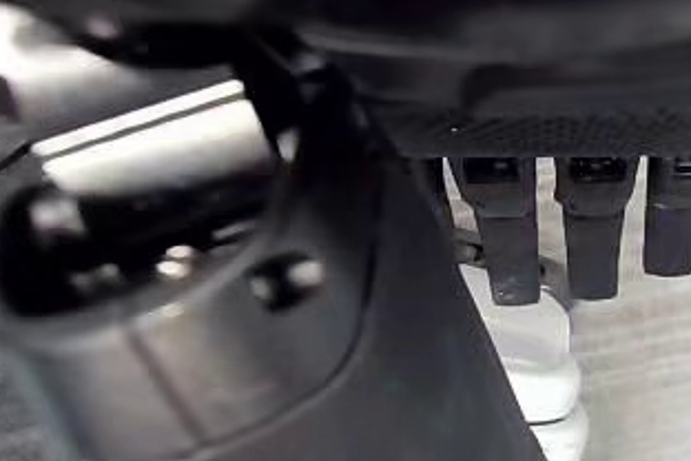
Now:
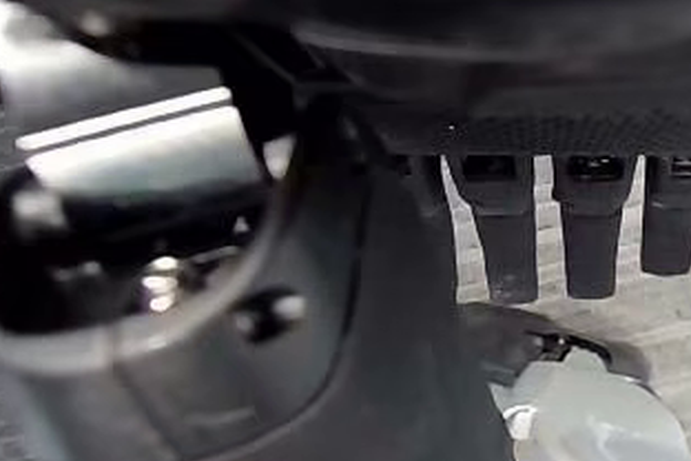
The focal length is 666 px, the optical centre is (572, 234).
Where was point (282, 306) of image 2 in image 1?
moved
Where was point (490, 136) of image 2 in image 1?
on the gripper
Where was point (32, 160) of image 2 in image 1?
moved
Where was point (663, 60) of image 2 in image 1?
on the gripper
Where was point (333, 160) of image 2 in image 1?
on the gripper
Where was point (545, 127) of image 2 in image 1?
on the gripper
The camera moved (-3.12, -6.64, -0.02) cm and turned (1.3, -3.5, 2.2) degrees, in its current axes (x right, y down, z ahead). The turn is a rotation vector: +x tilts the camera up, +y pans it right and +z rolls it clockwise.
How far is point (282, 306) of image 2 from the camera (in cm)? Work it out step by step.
Match in image 1: it moved, so can't triangulate
Estimated depth ≈ 5.3 cm
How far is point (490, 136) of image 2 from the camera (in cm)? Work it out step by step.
Match in image 1: it moves with the camera, so can't triangulate
Estimated depth ≈ 8.8 cm
